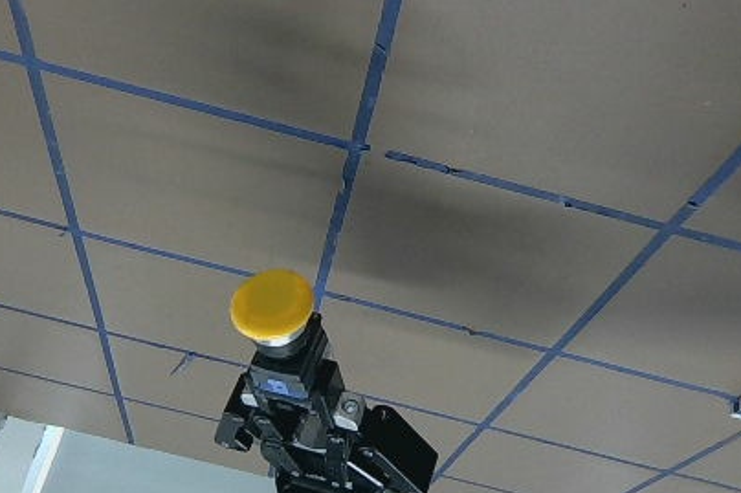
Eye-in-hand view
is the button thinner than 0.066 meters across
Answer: Yes
